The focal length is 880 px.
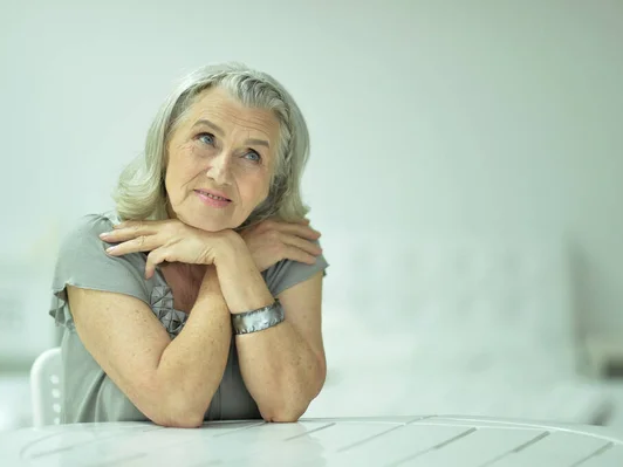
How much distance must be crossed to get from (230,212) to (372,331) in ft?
7.26

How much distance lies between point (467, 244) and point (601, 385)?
2.84 ft

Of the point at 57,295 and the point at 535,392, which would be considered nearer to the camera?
the point at 57,295

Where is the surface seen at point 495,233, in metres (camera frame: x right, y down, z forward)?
(0.82, 0.00, 3.90)

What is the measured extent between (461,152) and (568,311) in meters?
0.83

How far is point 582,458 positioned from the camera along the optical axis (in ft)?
3.64

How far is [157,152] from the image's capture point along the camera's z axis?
149 cm

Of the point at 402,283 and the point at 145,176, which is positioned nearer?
the point at 145,176

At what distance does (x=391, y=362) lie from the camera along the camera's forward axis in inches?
132

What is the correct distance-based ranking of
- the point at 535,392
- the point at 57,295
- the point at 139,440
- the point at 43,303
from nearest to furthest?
the point at 139,440
the point at 57,295
the point at 535,392
the point at 43,303

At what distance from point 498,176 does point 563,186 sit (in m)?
0.30

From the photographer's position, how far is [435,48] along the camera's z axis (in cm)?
393

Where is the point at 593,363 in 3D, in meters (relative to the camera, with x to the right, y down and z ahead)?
(1.16, 0.54, 3.64)

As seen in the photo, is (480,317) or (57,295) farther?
(480,317)

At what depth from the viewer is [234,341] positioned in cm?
152

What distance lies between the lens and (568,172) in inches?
154

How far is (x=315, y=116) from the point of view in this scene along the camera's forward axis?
389 cm

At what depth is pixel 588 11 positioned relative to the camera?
3.93m

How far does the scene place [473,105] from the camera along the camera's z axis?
3.92 m

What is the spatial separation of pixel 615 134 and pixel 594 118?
117mm

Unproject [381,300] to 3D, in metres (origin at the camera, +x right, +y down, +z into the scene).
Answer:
(0.29, 0.28, 3.71)

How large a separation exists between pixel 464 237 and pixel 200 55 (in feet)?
4.64

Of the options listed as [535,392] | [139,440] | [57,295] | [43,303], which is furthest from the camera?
[43,303]
